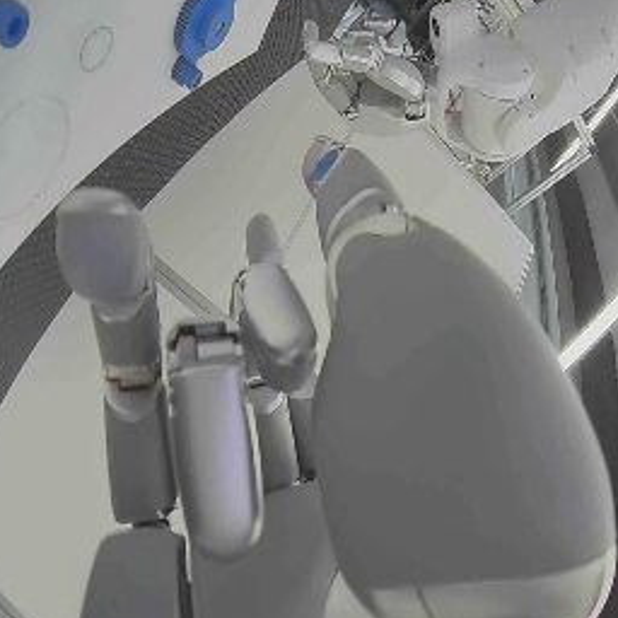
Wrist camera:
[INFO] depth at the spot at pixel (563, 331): 2.18m.
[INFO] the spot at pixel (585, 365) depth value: 2.18m.
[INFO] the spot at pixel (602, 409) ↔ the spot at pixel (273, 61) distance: 3.04m.
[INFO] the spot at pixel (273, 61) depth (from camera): 0.47m.
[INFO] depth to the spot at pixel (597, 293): 2.10m.
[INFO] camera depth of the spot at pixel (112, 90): 0.19m.
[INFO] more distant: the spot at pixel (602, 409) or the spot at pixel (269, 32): The spot at pixel (602, 409).
